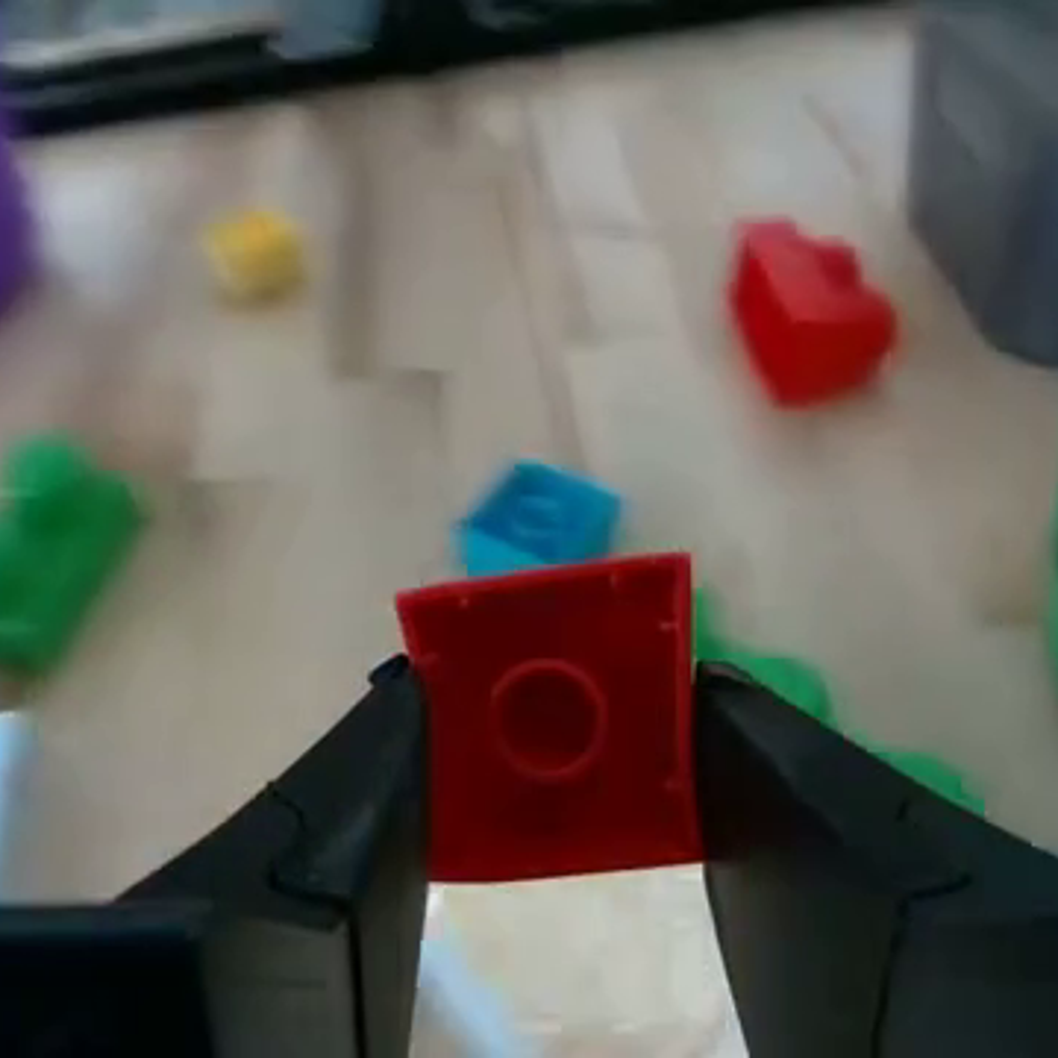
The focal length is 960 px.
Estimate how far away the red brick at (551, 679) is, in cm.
9.7
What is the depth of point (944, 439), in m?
0.28
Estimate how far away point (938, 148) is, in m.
0.33
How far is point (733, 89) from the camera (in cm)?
47.2
